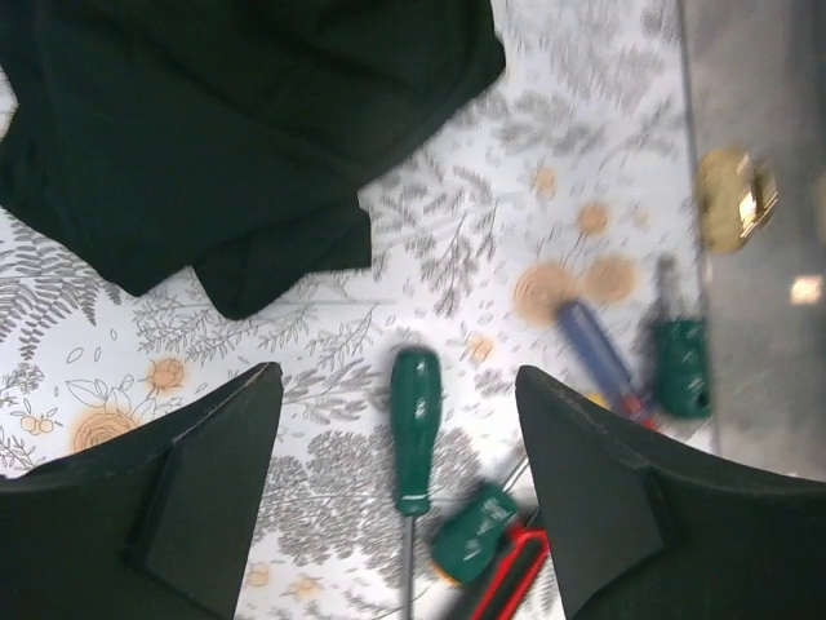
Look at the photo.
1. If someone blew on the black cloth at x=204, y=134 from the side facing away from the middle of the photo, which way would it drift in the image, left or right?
Right.
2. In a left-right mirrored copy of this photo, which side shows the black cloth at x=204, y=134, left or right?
Right.
